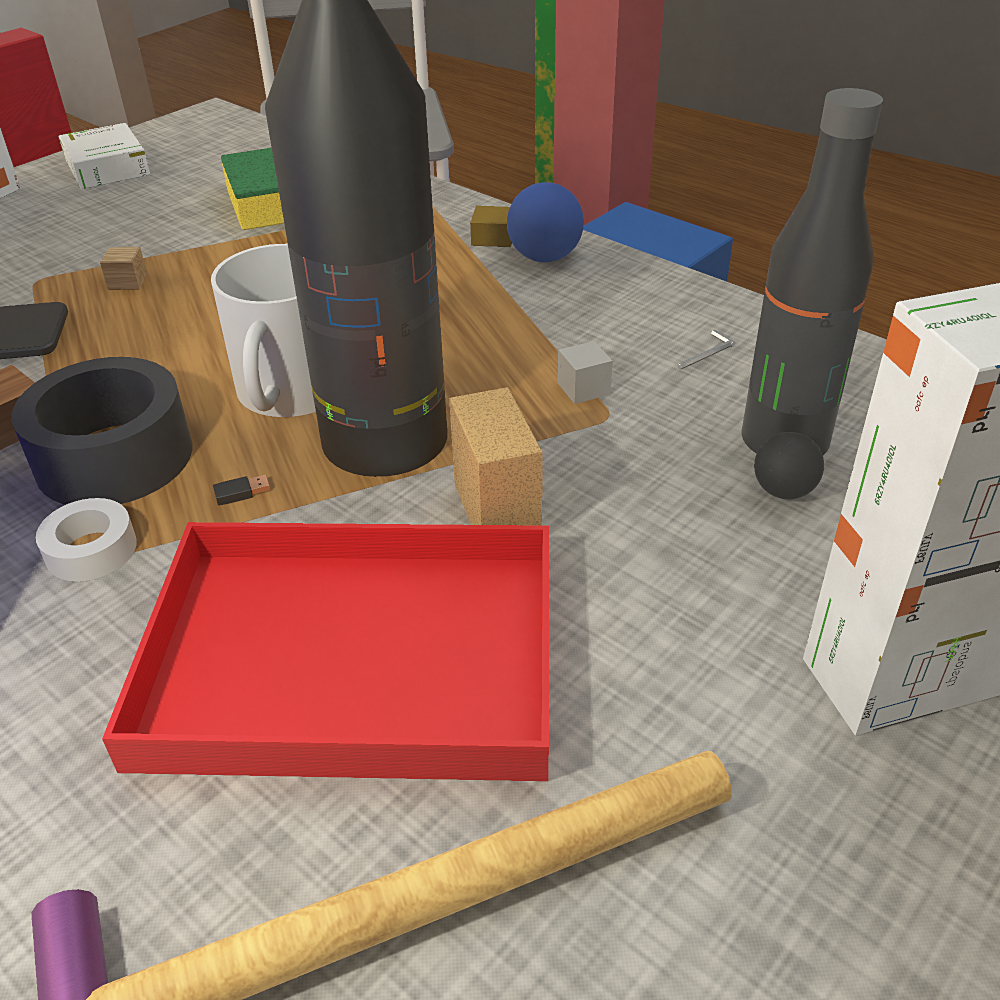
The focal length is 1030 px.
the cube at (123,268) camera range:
0.87 m
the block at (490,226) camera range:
0.92 m
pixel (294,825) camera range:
0.49 m
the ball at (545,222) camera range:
0.86 m
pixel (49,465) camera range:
0.65 m
